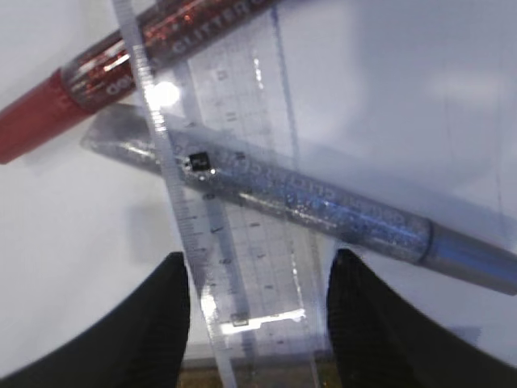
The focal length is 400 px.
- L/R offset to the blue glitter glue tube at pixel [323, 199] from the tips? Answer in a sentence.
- The side offset from the fingertips to the blue glitter glue tube at pixel [323, 199] works out to 1.8 cm to the right.
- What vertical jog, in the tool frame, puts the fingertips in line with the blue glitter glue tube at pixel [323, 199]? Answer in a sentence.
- On the wrist cam picture, the blue glitter glue tube at pixel [323, 199] is away from where the fingers aim, vertically, by 2.4 cm up.
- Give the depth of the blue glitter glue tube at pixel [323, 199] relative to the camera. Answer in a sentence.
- The z-distance from the camera to the blue glitter glue tube at pixel [323, 199] is 10.8 cm.
